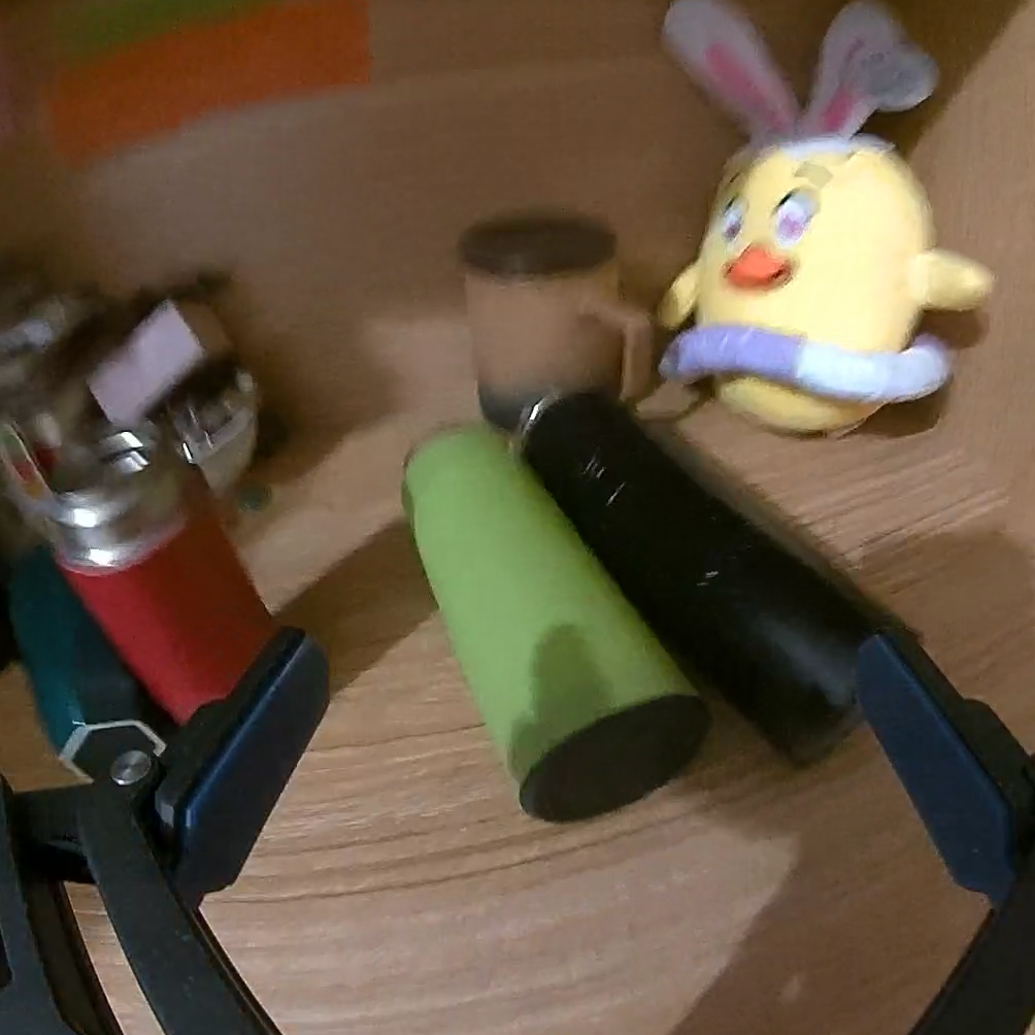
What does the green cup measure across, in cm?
6.0 cm
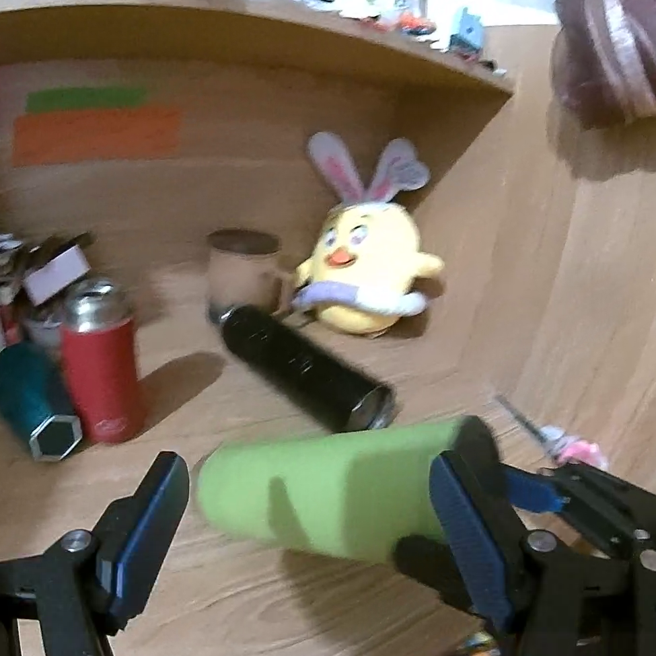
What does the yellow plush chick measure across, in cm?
16.0 cm
